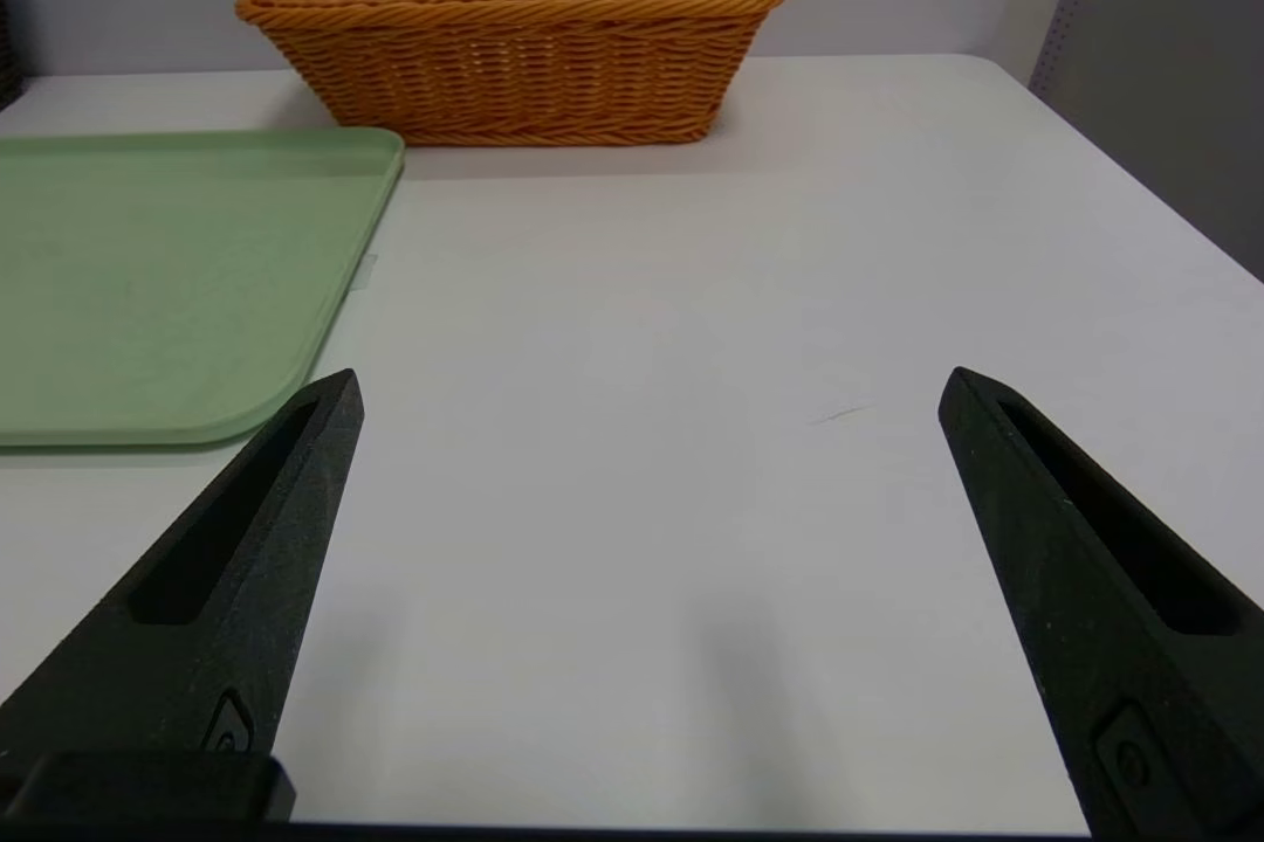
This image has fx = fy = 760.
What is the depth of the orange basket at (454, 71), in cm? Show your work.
Physical size ≈ 23.7 cm
Opposite edges: (300, 72), (734, 72)
Size in pixels = 734 − 300 = 434 px
Distance = focal length × physical size ÷ size in pixels = 760 × 23.7 ÷ 434 = 41.5 cm
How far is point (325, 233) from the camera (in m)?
0.372
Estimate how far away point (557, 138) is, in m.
0.443
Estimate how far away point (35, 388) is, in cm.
28.8
